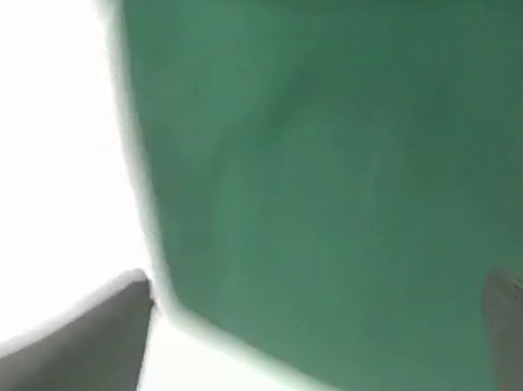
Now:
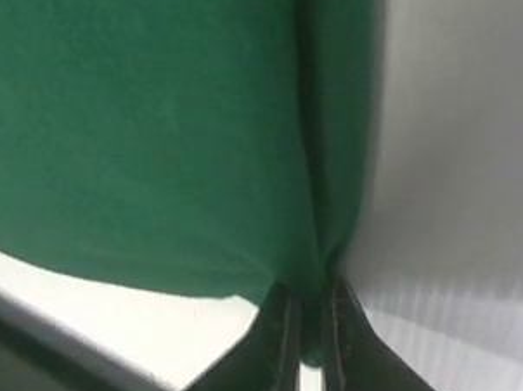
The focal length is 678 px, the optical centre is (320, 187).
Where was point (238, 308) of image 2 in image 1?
out of view
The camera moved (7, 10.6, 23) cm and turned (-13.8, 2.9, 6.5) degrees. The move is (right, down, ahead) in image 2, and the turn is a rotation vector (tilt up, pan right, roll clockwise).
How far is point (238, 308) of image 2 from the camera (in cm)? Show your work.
Match in image 1: out of view, so can't triangulate
Depth by eye ~ 18.0 cm
